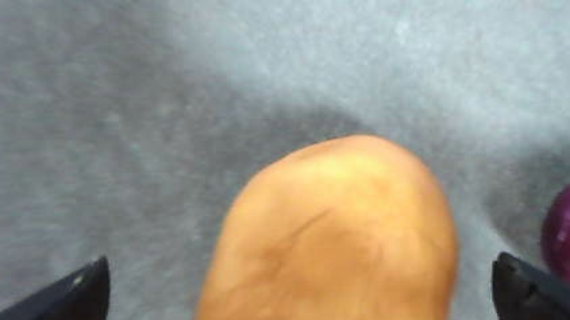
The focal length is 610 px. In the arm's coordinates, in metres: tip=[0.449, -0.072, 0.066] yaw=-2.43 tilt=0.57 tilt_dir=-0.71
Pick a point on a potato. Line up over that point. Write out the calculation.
Potato: at (319, 313)
Spot straight below the gripper: (301, 276)
Gap right in the picture ~ 0.004 m
Gap up in the picture ~ -0.007 m
Picture right, in the arm's axes = (cos(yaw), sin(yaw)) = (cos(-2.43), sin(-2.43)) = (-0.757, -0.653)
Picture up, in the arm's axes = (-sin(yaw), cos(yaw)) = (0.653, -0.757)
Move = gap right * picture right + gap up * picture up = 0.004 * (-0.757, -0.653) + (-0.007) * (0.653, -0.757) = (-0.008, 0.003) m
New position = tip + move = (0.449, -0.072) + (-0.008, 0.003) = (0.441, -0.069) m
Length of the move = sqrt((-0.008)**2 + 0.003**2) = 0.009 m
Lined up before the move (within 0.02 m)? 0.009 < 0.02, so yes
